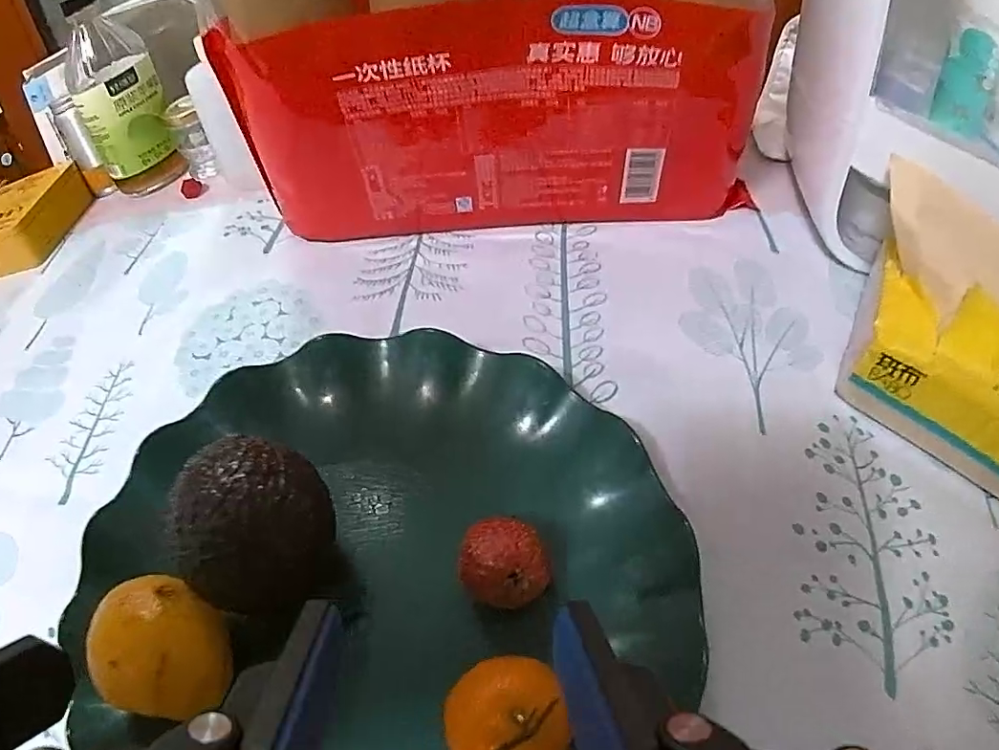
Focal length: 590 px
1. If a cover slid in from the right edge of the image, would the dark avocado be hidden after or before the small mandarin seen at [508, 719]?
after
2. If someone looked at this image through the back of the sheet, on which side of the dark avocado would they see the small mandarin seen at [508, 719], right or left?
left
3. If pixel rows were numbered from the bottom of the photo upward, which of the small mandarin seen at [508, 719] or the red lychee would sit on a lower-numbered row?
the small mandarin
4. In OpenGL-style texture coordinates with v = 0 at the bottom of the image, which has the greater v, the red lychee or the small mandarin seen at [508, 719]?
the red lychee
